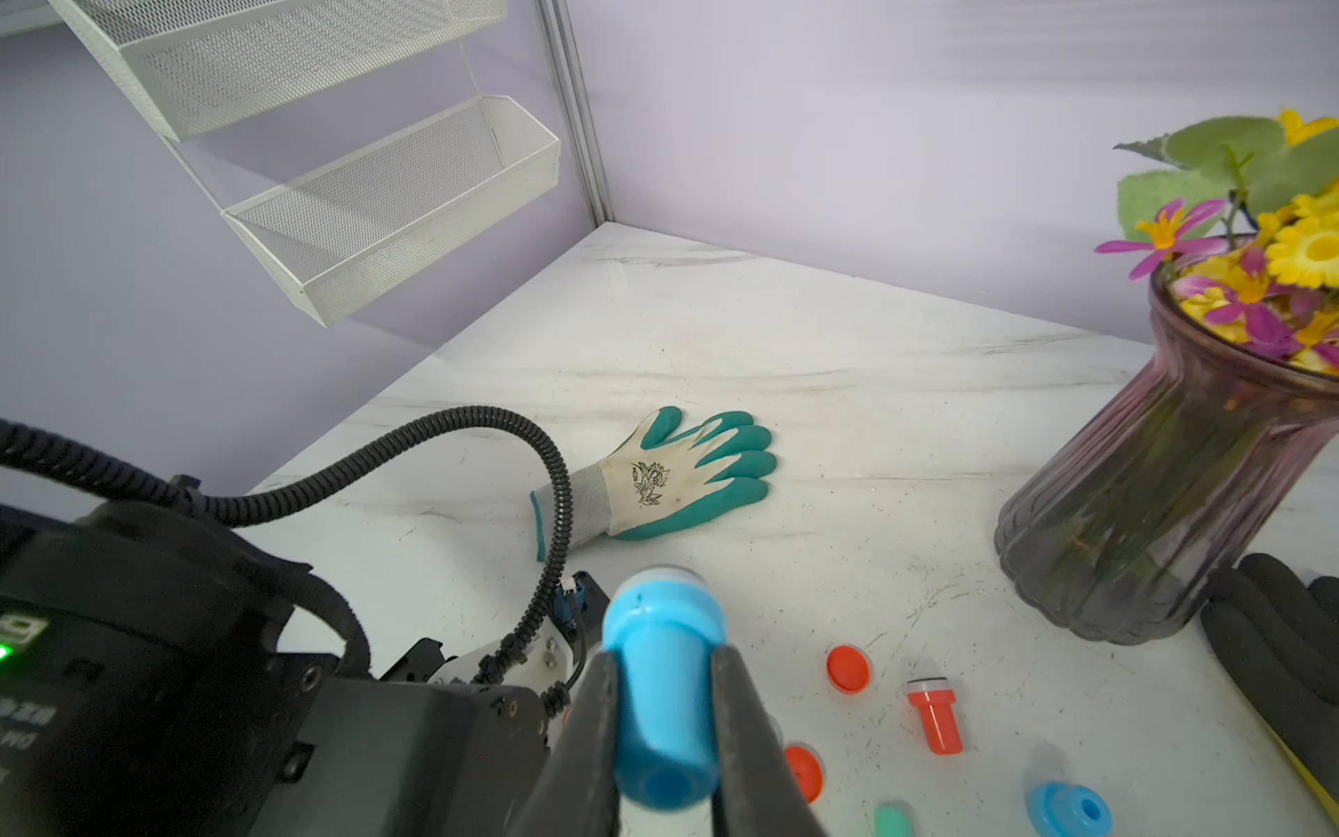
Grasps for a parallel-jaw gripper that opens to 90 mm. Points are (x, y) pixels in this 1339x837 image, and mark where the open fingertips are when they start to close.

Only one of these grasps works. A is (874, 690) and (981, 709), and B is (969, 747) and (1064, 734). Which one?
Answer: A

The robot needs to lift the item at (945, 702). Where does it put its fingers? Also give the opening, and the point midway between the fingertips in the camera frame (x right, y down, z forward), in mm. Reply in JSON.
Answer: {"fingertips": [[889, 722], [974, 698]], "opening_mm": 54, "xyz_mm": [166, 173, 287]}

